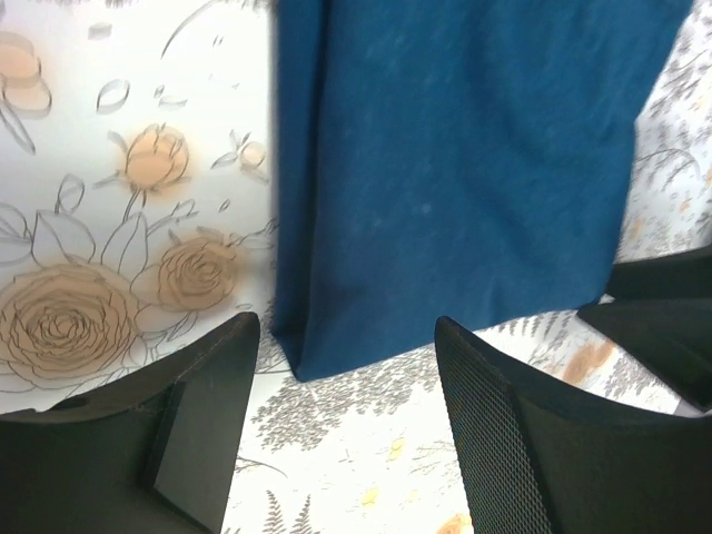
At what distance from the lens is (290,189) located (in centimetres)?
14.9

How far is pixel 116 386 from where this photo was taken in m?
0.084

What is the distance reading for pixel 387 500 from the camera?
269 millimetres

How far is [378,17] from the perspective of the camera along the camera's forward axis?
0.439 feet

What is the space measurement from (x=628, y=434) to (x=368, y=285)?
11.7cm

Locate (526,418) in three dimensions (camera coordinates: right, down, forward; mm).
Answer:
(30, 24, 71)

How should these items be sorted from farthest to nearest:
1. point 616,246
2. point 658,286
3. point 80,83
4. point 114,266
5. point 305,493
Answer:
1. point 658,286
2. point 616,246
3. point 305,493
4. point 114,266
5. point 80,83

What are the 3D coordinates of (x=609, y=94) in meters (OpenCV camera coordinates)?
(0.124, -0.084, 0.204)

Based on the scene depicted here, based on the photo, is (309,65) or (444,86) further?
(444,86)

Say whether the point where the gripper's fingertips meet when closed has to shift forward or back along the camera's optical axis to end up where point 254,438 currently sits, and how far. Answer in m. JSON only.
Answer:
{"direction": "forward", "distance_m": 0.039}

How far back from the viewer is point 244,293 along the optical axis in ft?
0.522

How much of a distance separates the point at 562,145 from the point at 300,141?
125mm

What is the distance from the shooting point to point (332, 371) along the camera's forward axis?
0.164 meters

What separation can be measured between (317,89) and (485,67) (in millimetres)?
66

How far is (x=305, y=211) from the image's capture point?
152 mm

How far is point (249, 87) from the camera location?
133 millimetres

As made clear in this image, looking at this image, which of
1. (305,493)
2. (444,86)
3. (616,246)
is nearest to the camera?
(444,86)

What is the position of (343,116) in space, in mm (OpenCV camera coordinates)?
(-1, -50, 139)

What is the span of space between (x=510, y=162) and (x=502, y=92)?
0.029 meters

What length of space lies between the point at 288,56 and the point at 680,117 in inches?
11.77

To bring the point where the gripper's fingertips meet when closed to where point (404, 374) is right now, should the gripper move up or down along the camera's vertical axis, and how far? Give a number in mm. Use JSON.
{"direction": "down", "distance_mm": 37}

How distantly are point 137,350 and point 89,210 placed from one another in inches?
1.94

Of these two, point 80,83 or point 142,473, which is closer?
point 142,473

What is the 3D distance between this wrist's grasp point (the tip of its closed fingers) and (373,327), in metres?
0.022

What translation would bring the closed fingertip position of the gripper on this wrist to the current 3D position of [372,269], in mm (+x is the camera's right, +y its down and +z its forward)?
(10, -18, 9)

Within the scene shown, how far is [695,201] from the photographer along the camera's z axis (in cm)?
36.9

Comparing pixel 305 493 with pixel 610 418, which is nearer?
pixel 610 418
